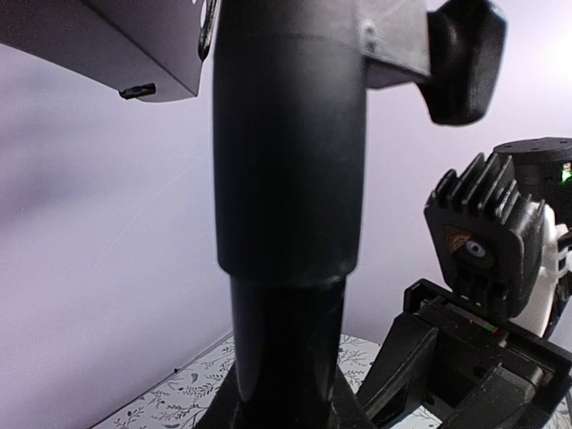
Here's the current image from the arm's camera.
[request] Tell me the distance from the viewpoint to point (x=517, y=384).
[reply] 82 millimetres
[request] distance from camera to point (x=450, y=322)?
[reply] 122 millimetres
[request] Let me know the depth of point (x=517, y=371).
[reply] 88 millimetres
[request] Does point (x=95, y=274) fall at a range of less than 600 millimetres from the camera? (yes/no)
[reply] yes
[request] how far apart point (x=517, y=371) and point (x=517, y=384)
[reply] 8 millimetres
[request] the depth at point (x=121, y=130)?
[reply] 381 millimetres
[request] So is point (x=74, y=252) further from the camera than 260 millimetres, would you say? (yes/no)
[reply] yes
